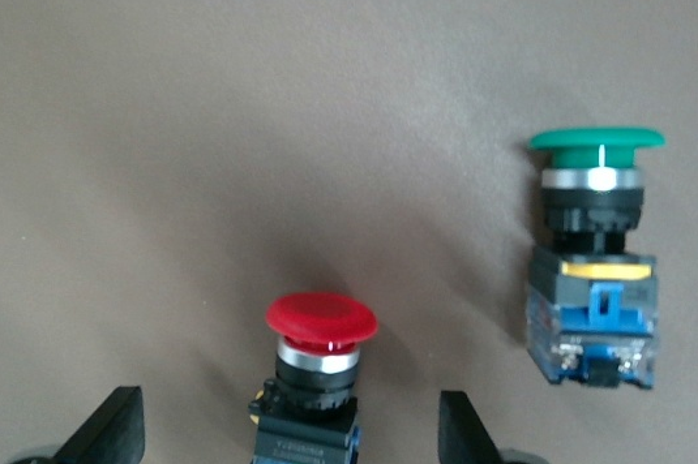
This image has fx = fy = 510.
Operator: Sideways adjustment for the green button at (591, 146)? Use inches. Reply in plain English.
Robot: The left/right displacement of the green button at (591, 146) relative to the tool tip is 3.5 inches right.
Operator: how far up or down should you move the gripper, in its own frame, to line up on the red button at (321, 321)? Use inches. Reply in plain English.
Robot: The gripper's vertical error to the red button at (321, 321), expressed in its own frame, is 1.0 inches up.
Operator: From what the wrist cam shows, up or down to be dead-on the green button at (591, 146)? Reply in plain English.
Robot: The gripper, to aim squarely at the green button at (591, 146), must move in the image up.
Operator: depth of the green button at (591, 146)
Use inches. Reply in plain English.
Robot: The green button at (591, 146) lies at roughly 5.9 inches from the camera.
